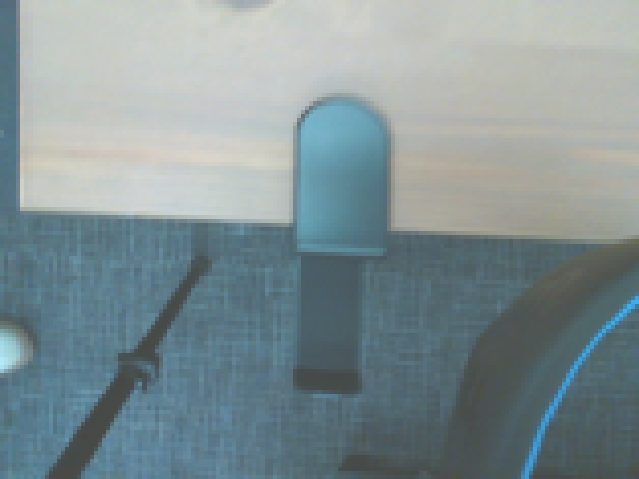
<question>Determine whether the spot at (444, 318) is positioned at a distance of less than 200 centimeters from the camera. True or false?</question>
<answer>True.</answer>
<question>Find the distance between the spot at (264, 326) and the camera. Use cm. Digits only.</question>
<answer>102.6</answer>
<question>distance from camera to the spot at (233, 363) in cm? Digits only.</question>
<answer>103.1</answer>
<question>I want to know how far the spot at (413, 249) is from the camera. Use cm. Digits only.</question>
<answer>102.2</answer>
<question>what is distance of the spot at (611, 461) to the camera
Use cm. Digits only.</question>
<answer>105.4</answer>
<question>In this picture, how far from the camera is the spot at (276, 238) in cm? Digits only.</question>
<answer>101.7</answer>
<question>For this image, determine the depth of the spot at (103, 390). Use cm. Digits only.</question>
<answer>103.3</answer>
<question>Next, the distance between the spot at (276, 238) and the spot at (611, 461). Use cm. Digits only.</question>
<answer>69.6</answer>
